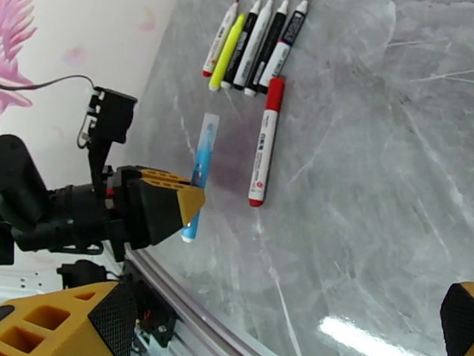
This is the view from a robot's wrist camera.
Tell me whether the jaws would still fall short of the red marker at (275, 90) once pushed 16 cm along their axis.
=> yes
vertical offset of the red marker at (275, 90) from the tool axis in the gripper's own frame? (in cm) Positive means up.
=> -6.6
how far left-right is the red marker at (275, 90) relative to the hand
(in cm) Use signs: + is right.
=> -1.4
